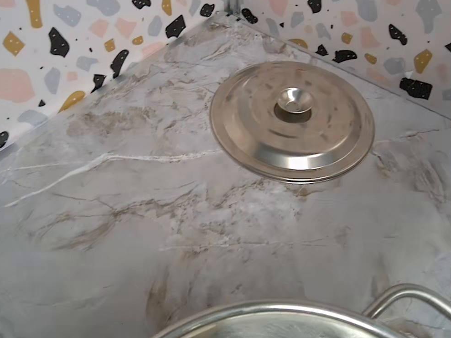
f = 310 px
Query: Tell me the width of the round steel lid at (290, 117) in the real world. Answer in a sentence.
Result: The round steel lid at (290, 117) is approximately 10.2 inches in width.
